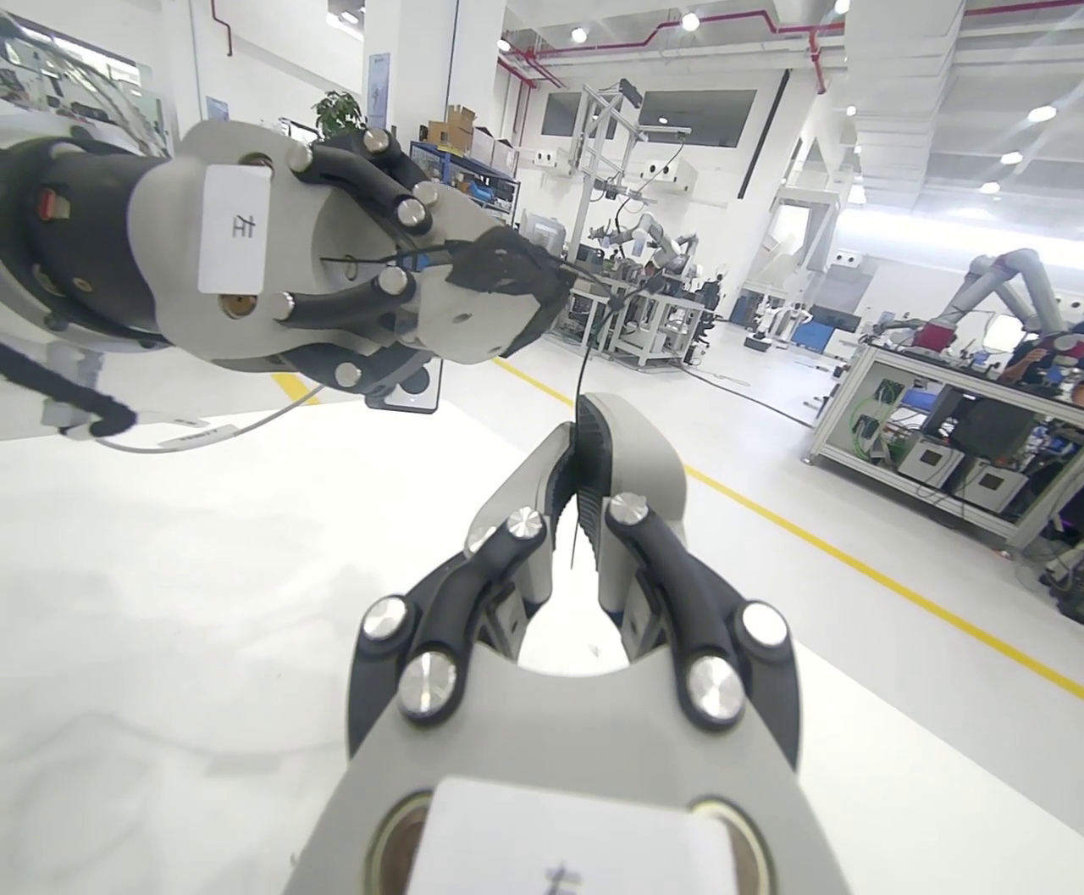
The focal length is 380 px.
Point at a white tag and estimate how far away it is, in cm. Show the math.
Position in the image: (235, 191)
Edge pixels: (230, 294), (238, 165)
Apparent size = sqrt((238 - 230)^2 + (294 - 165)^2) = 129 px
Physical size: about 4.0 cm
Distance from the camera = focal length * physical size / apparent size = 380 * 4.0 / 129 = 11.8 cm
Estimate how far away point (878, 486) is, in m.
2.724
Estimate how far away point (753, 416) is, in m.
3.578
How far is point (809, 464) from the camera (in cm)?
280.2
